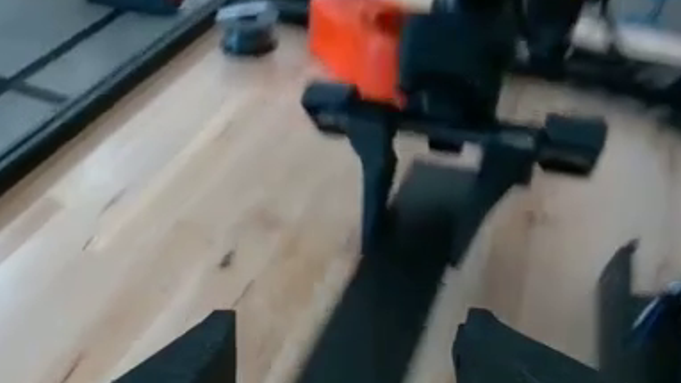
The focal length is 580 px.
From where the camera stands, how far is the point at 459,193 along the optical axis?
451mm

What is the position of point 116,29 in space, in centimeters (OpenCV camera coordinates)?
(-112.2, -81.0, 286.5)

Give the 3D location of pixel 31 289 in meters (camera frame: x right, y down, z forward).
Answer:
(-0.217, 0.068, 0.383)

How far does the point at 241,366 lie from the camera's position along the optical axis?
35.0cm

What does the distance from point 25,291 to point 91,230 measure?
0.069m

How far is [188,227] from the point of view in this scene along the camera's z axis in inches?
17.35

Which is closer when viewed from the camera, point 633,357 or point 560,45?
point 633,357

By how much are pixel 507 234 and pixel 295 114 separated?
0.232 m

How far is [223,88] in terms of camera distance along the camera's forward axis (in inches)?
23.59

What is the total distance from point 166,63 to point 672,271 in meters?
0.513

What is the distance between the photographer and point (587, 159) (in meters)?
0.338

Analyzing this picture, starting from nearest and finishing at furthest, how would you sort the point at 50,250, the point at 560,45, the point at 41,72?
1. the point at 50,250
2. the point at 560,45
3. the point at 41,72

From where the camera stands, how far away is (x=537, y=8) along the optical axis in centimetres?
59.8

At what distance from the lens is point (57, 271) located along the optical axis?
1.301 feet

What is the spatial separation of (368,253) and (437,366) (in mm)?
86

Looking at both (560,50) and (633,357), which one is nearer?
(633,357)

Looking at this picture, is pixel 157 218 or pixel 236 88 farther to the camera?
pixel 236 88

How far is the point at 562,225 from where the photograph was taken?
0.467m

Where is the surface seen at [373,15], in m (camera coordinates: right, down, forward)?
(0.032, -0.178, 0.609)

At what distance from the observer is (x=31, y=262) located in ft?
1.319

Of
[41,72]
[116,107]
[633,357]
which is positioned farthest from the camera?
[41,72]

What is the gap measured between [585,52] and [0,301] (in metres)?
0.608

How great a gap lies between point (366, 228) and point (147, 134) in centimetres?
27.0
